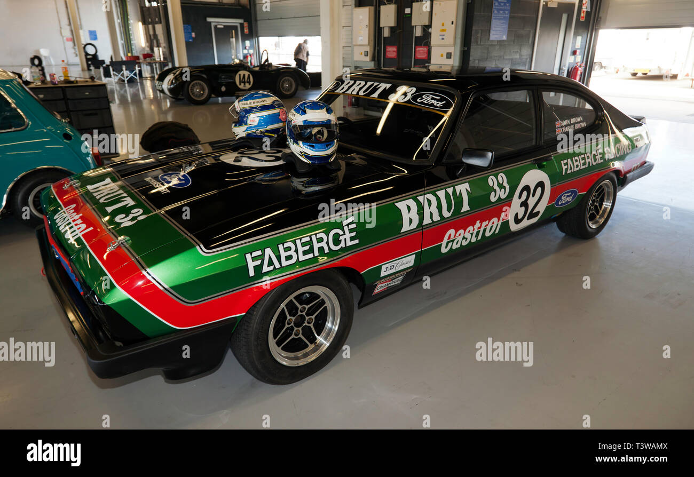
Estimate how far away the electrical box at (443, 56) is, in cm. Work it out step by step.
Edges: (431, 55), (453, 55)
Real span ~ 36.7 cm
Span in the image = 453 - 431 = 22 px
Focal length ~ 450 px
Depth = focal length * real span / span in the image = 450 * 36.7 / 22 = 750.7 cm
